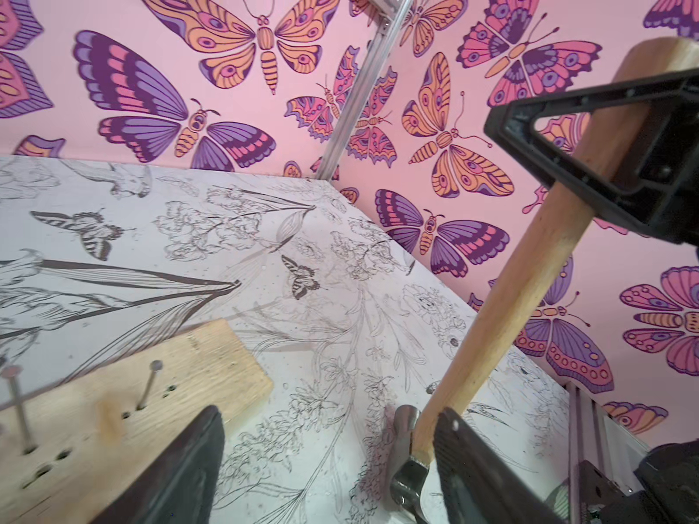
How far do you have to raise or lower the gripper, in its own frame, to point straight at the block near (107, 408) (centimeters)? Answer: down 7.7
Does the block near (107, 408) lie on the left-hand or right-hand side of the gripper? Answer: left
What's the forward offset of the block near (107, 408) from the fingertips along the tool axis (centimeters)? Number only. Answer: 6.3
